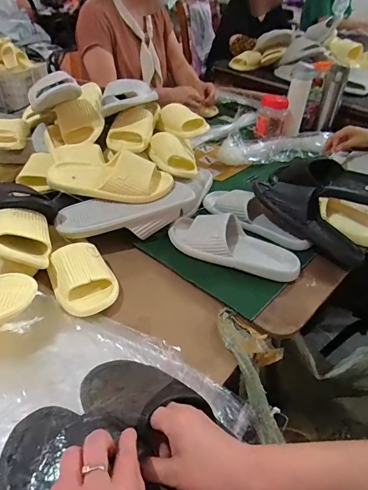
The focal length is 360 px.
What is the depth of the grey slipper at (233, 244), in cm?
69.6
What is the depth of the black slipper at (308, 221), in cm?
75.7
